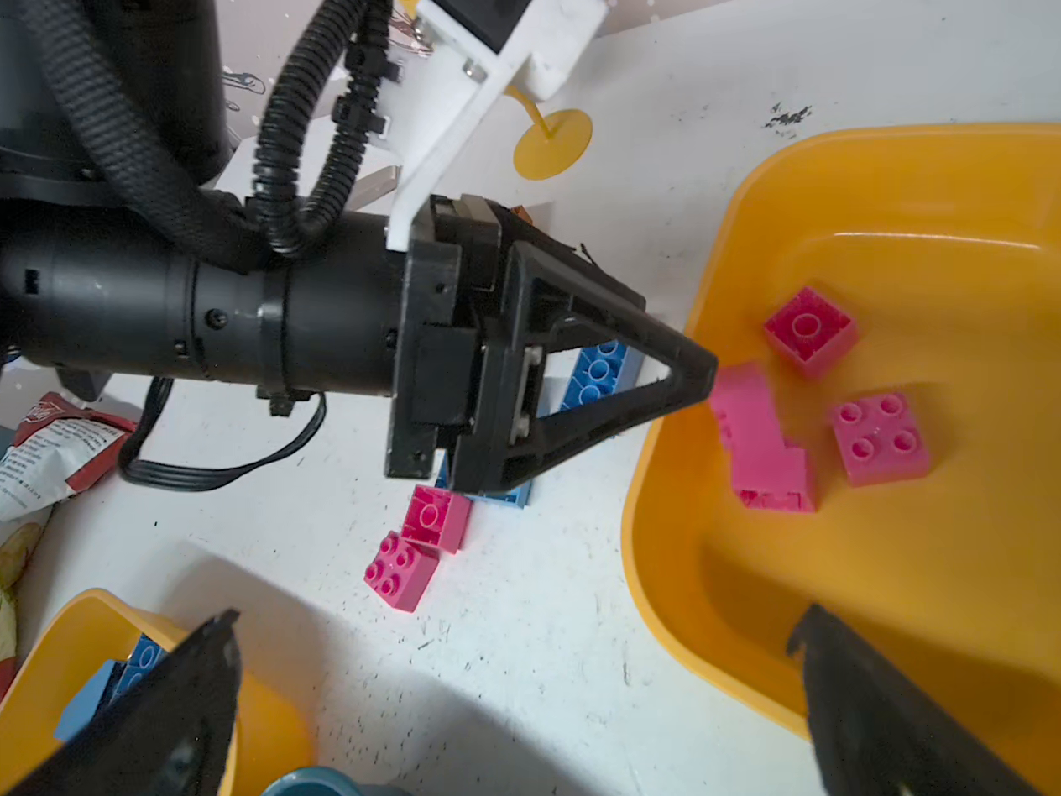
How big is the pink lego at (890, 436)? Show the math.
True size ~ 3.3 cm
Edge pixels: (840, 453), (918, 428)
Apparent size = sqrt((918 - 840)**2 + (453 - 428)**2) = 82 px
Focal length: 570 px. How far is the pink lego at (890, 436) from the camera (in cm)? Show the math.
Distance from the camera = focal length * true size / apparent size = 570 * 3.3 / 82 = 22.9 cm
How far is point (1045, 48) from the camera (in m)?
0.32
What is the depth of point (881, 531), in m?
0.25
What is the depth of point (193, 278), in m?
0.15
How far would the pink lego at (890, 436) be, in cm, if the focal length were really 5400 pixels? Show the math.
Distance from the camera = focal length * true size / apparent size = 5400 * 3.3 / 82 = 217.3 cm
